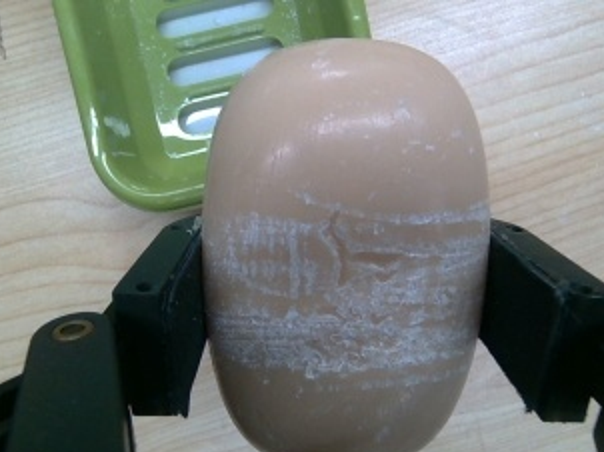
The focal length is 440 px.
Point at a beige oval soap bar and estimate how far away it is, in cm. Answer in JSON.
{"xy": [347, 215], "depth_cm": 6.8}
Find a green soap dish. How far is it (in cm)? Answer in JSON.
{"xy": [163, 55], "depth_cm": 16.3}
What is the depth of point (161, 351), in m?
0.069
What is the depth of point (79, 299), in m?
0.173
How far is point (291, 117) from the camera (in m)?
0.070
